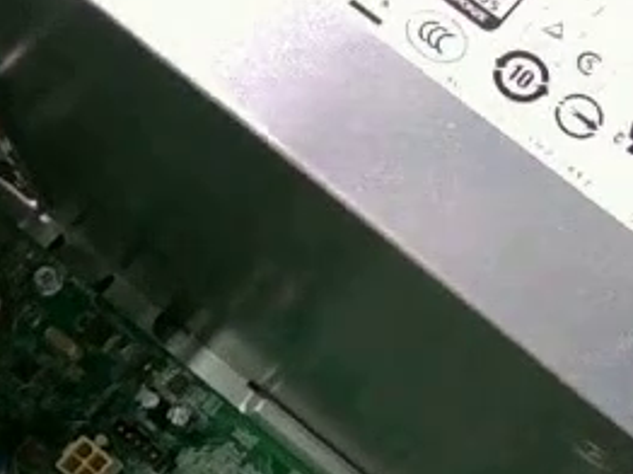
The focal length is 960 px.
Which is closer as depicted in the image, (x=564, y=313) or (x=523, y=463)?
(x=564, y=313)

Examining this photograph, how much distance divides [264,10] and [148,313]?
152 mm

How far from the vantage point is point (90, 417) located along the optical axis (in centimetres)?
24.0

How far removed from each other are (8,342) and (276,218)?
0.139m

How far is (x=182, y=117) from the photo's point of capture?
12.6 centimetres

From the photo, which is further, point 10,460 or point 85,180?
point 10,460

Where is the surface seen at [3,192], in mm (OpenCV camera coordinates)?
(-86, -12, 268)

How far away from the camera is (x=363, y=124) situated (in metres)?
0.113

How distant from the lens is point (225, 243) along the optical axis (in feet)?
0.528

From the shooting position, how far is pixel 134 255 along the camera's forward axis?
0.748 feet

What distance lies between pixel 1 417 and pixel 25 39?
0.403ft

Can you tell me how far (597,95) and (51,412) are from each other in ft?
0.560

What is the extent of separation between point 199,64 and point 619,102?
0.050 m

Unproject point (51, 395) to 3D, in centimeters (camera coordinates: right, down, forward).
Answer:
(-6.7, 4.0, 24.1)

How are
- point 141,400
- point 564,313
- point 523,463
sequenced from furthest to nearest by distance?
point 141,400 > point 523,463 > point 564,313

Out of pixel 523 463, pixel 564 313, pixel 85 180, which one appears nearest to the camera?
pixel 564 313

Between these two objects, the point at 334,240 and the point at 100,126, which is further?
the point at 100,126

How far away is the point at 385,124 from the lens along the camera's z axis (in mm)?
113

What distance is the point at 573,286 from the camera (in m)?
0.108

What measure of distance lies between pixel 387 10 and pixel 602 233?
3.7 centimetres

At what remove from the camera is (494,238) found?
4.29 inches

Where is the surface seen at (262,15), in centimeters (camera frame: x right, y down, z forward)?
(-0.6, -2.6, 11.7)

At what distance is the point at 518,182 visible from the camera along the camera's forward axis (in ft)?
0.366
